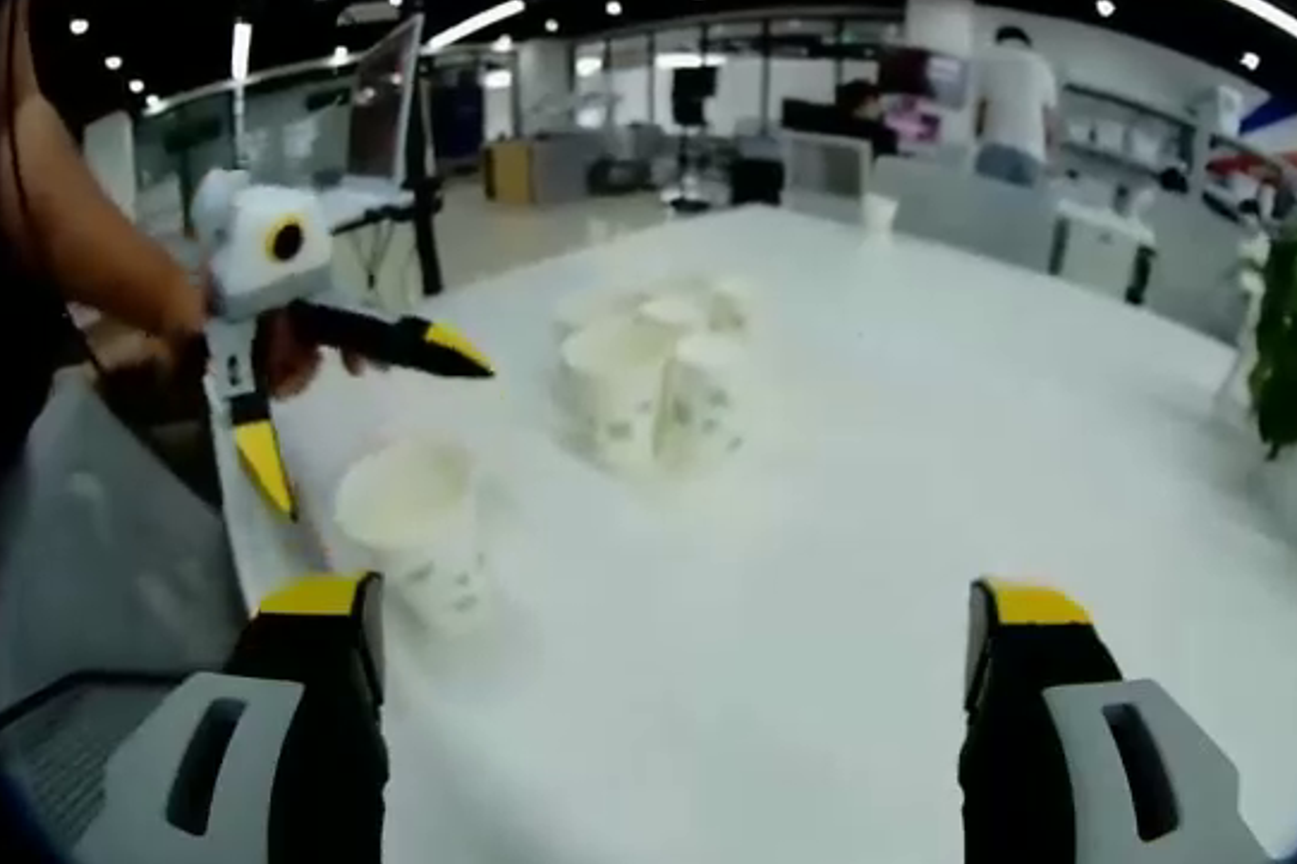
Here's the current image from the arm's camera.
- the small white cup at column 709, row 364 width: 5.4 cm
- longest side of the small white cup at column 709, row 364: 9.1 cm
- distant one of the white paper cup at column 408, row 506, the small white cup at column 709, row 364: The small white cup
